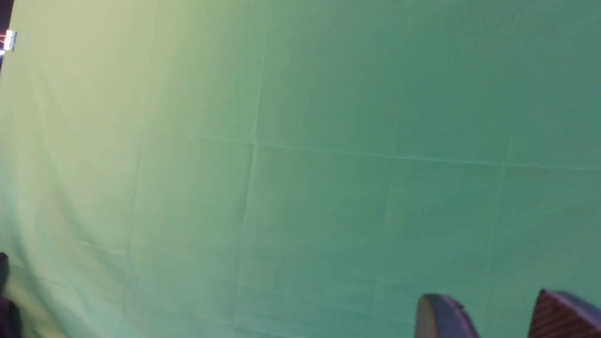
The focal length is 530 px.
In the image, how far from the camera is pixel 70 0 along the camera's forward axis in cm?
80.6

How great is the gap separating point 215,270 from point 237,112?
0.681 ft

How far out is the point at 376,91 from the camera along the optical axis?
629 millimetres

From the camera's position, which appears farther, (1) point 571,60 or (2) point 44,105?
(2) point 44,105

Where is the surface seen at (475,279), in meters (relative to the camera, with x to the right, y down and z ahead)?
(0.191, 0.121, 0.581)

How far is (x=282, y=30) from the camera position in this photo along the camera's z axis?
0.68m

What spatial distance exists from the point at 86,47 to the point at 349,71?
401 millimetres

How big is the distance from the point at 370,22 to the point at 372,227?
0.790 feet

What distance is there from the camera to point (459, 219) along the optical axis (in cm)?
58.9

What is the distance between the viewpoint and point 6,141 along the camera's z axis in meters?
0.85

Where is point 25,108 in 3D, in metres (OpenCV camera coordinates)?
(-0.424, -0.093, 0.836)

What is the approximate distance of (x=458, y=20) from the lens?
0.60m

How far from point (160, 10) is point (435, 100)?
1.298 feet

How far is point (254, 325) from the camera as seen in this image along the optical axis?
669mm

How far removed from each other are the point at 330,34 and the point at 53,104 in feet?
1.44

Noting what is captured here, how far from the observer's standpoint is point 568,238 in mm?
553

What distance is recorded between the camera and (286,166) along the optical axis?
26.14 inches

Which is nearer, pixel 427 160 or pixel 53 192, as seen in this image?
pixel 427 160

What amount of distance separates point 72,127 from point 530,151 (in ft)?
2.03

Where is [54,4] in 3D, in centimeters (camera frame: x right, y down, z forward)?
(-36.9, -24.6, 81.8)
